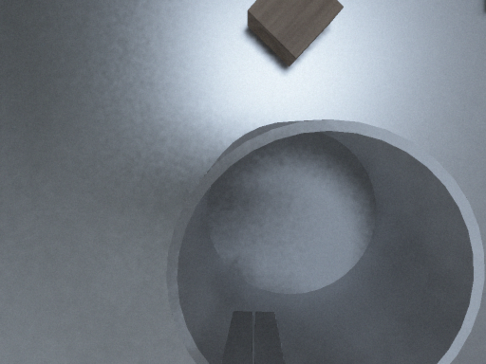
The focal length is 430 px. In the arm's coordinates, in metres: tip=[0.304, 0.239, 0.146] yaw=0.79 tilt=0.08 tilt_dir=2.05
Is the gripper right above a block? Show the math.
Block: pixel (290, 24)
Spot straight below the gripper: (250, 245)
Offset right in the image ≈ 0.014 m
Offset up in the image ≈ 0.100 m
Image right, in the arm's axes = (cos(yaw), sin(yaw)) = (cos(0.79), sin(0.79)) = (0.704, 0.710)
Image up, in the arm's axes = (-sin(yaw), cos(yaw)) = (-0.710, 0.704)
Move = offset right × image right + offset up × image up = 0.014 × (0.704, 0.710) + 0.100 × (-0.710, 0.704) = (-0.061, 0.080) m
Target = tip + move = (0.304, 0.239) + (-0.061, 0.080) = (0.243, 0.319) m
Distance to move = √((-0.061)² + 0.080²) = 0.101 m
Lined up (within 0.02 m)? 0.101 ≥ 0.02, so no
